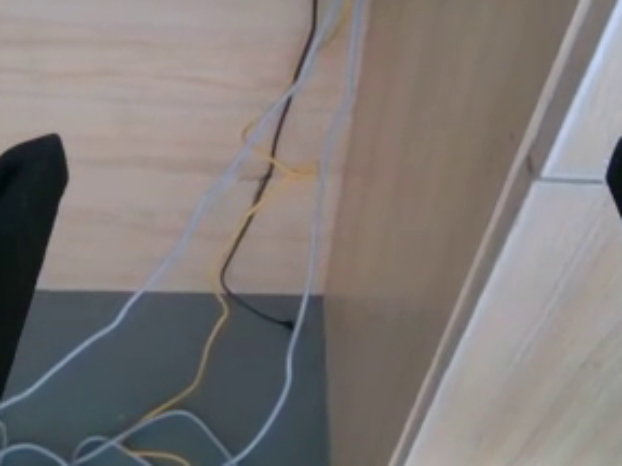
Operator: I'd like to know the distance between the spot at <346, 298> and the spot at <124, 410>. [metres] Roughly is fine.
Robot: About 0.39 meters.
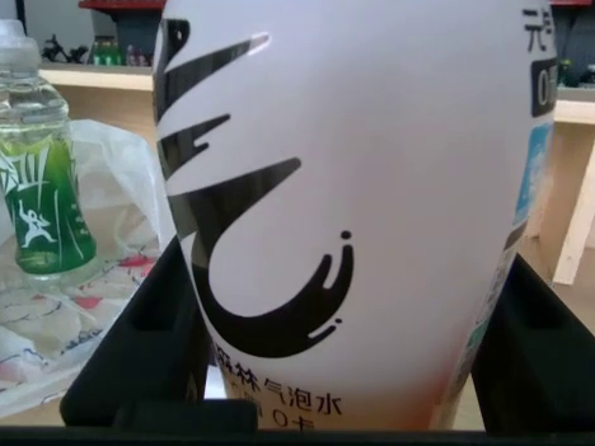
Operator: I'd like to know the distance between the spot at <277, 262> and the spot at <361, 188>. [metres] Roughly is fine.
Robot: About 0.02 meters.
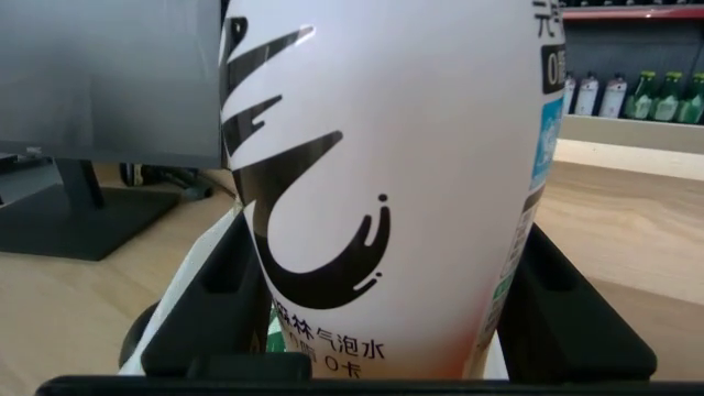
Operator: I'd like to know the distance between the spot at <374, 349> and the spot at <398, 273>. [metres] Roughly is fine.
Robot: About 0.02 meters.
